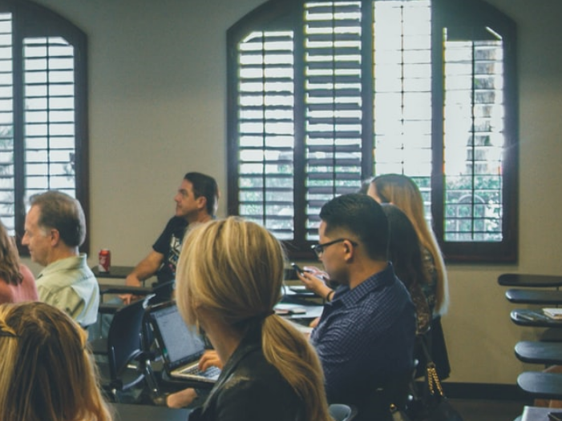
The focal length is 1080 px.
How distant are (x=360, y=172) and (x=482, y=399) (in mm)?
1440

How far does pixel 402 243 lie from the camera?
3748mm

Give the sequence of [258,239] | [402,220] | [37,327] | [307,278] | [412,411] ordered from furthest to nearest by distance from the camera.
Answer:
[307,278], [402,220], [412,411], [258,239], [37,327]

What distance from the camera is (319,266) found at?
618 cm

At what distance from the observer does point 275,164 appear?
6151 millimetres

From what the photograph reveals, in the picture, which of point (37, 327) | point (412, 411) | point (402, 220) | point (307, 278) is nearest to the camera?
point (37, 327)

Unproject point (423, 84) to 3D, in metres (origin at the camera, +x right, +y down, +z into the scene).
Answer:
(0.77, -0.69, 6.06)

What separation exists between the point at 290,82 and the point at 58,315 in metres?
4.31

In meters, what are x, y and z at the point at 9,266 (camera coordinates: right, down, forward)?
(-0.84, 0.18, 3.28)

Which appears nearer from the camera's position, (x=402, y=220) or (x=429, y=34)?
(x=402, y=220)

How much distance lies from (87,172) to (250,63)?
3.71 ft

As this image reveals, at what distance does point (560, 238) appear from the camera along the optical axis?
6.12 meters

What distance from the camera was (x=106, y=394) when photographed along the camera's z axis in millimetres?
3963

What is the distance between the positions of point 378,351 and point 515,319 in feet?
7.03

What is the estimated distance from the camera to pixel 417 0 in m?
6.04

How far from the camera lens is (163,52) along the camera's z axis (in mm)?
6108

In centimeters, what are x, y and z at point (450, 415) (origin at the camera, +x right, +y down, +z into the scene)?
(49, 61, 329)

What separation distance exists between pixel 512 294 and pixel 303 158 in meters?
1.39

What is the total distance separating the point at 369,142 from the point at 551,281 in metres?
1.21

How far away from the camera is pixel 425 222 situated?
4858mm

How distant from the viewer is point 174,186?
6.18m

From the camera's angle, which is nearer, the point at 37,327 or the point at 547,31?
the point at 37,327

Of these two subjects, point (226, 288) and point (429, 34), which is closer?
point (226, 288)
